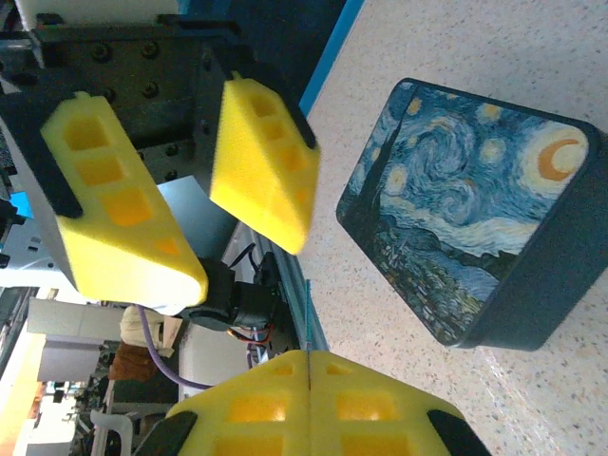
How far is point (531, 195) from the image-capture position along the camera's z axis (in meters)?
0.177

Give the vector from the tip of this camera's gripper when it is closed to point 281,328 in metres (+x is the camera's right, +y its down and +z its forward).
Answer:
(-0.035, 0.101, 0.430)

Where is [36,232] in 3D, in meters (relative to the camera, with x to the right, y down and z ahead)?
(-0.280, 0.000, 0.383)

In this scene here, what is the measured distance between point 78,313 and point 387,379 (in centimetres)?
657.0

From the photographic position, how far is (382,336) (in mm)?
354

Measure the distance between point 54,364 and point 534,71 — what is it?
6.560 metres

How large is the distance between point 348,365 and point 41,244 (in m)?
0.412

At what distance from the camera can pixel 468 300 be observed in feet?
0.637

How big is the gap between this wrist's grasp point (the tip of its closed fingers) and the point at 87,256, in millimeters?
63

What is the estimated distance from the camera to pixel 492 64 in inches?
12.24

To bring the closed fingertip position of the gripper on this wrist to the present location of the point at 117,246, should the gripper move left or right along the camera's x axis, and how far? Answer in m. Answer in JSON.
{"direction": "left", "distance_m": 0.048}

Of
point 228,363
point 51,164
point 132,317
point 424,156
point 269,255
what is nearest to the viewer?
point 51,164

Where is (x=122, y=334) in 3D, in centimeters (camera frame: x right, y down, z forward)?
(-148.6, 83.5, 299.4)

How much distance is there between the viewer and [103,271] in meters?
0.097

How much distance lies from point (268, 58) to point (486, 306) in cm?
60.9

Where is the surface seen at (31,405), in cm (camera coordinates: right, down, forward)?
(-356.7, 226.0, 479.9)

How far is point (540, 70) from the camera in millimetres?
271

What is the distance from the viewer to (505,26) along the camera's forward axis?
30.7cm

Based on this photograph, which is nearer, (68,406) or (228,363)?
(228,363)

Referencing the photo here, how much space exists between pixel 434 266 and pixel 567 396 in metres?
0.104

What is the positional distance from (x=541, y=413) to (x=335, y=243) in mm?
282

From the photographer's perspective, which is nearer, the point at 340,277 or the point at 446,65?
the point at 446,65

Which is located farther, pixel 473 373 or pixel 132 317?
pixel 132 317

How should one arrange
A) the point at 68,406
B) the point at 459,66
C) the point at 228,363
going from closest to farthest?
1. the point at 459,66
2. the point at 228,363
3. the point at 68,406

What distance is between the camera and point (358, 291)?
40.2 cm

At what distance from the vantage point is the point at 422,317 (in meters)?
0.219

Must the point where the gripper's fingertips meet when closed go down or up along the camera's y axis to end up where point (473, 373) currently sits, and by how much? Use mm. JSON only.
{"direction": "down", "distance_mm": 67}
